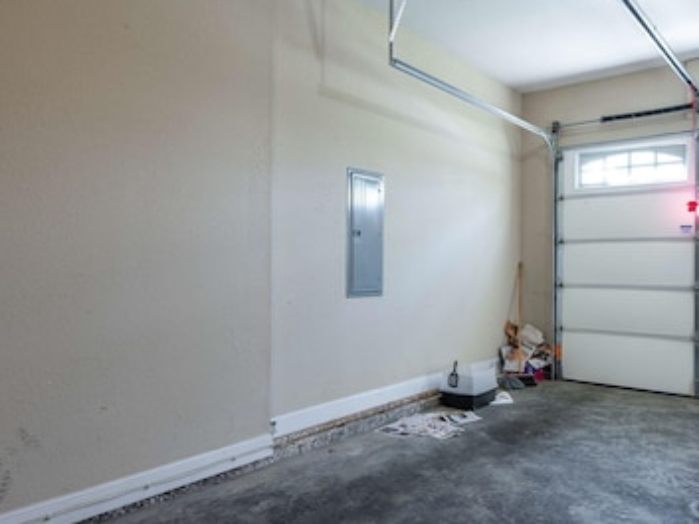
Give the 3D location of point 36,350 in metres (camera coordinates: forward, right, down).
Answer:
(2.60, -1.32, 0.39)

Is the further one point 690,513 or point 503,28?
point 503,28

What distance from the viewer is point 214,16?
3.22 m

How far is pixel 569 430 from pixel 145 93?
3525mm

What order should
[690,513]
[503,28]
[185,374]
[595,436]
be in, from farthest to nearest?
1. [503,28]
2. [595,436]
3. [185,374]
4. [690,513]

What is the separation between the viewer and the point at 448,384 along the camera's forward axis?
4.66 meters

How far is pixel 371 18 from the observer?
4.23 meters

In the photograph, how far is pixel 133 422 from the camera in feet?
9.47

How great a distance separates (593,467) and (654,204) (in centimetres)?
302

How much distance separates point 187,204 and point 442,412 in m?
2.69

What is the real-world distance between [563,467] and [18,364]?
2855 millimetres

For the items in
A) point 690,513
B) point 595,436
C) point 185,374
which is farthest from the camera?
point 595,436

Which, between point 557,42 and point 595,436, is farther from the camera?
point 557,42

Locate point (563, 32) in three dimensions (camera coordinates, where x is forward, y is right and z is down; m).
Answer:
(4.38, 1.85, -1.97)

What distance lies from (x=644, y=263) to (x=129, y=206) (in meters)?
4.53

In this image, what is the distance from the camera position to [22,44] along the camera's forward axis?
2588mm

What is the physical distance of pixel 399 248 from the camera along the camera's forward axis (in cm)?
449

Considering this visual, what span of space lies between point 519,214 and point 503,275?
789 mm

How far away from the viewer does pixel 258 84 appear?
135 inches

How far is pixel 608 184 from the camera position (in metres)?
5.29

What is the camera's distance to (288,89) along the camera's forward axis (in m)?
3.70

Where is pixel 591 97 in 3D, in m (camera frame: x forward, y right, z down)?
(5.40, 2.60, -1.76)

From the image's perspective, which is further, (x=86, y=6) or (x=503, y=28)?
(x=503, y=28)
